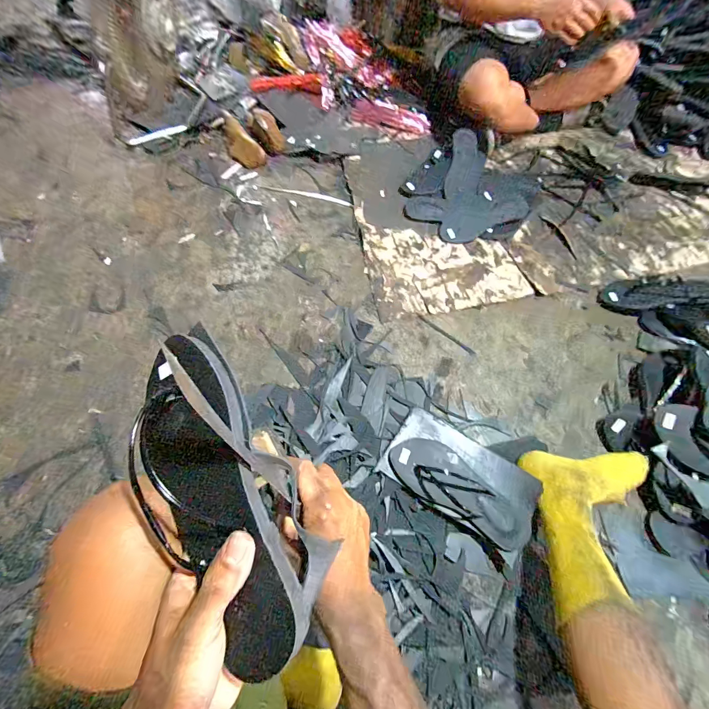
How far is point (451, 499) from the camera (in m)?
0.598
